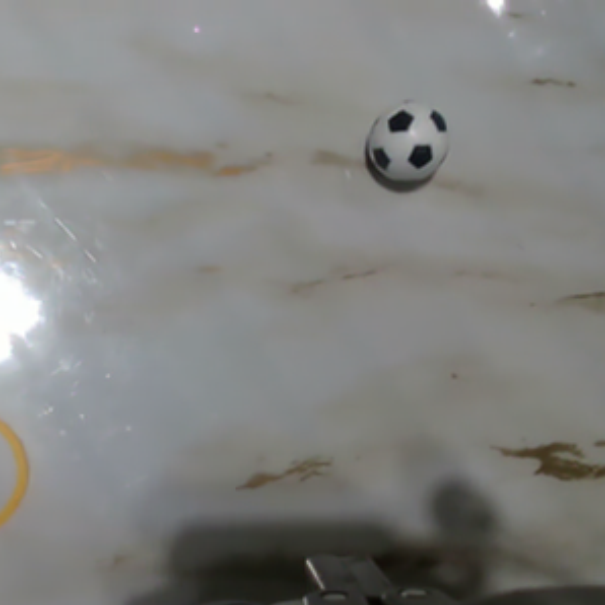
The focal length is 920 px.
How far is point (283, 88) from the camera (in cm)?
43.3
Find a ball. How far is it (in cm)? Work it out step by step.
Location: (407, 145)
Edges: (388, 181), (426, 107)
Span in the image = √((426 - 388)² + (181 - 107)²) = 83 px
Actual span ≈ 3.5 cm
Depth = focal length · actual span / span in the image = 920 · 3.5 / 83 = 38.8 cm
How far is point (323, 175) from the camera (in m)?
0.434
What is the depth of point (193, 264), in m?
0.426
